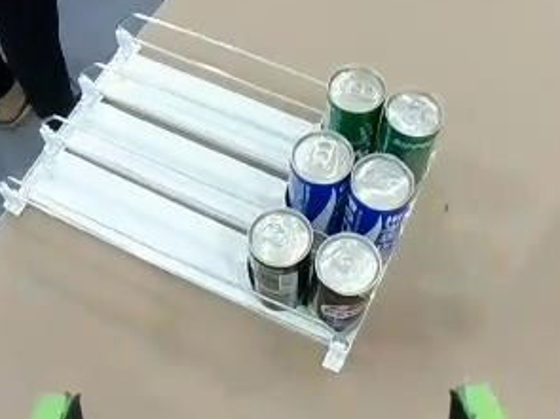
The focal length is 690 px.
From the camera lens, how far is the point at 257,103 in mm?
735

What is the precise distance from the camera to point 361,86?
0.582 meters

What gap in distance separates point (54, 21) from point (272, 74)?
813 mm

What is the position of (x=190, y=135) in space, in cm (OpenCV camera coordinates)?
(-9.5, -7.8, 71.8)

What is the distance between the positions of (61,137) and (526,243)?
19.83 inches

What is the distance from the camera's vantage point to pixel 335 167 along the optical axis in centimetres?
54.5

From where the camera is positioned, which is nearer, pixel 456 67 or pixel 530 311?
pixel 530 311

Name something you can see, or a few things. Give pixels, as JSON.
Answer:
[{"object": "clear-plastic wire dispenser", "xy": [162, 156]}]

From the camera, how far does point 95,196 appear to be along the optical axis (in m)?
0.680

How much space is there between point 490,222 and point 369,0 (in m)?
0.320

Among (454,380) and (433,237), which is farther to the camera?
(433,237)

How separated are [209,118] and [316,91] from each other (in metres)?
0.122

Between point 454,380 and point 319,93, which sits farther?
point 319,93

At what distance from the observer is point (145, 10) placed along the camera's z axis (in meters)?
1.979

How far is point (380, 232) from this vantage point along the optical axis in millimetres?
564

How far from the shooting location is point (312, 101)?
0.743 meters

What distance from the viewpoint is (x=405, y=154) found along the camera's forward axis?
1.932ft

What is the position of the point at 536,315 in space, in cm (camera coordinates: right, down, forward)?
(25.2, 10.6, 63.7)
